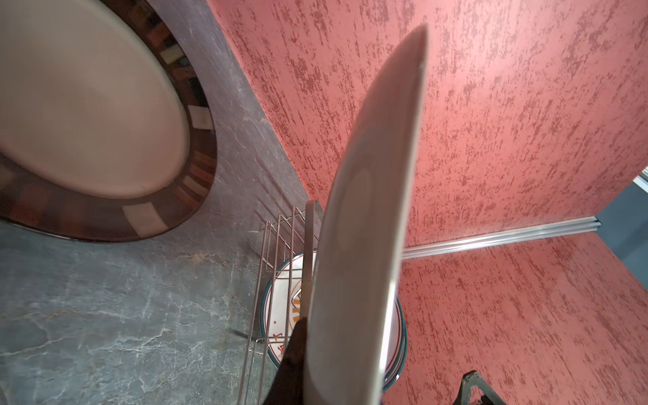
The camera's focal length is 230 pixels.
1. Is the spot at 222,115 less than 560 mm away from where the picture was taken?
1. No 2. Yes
2
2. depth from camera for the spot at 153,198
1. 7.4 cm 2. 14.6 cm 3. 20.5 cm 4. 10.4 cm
3
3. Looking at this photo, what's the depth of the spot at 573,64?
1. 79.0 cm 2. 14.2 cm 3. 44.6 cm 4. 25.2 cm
3
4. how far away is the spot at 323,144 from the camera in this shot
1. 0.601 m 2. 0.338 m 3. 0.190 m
1
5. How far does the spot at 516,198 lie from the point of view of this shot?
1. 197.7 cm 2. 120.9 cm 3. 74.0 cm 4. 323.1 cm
3
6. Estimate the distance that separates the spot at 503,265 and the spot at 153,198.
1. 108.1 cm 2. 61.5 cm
1
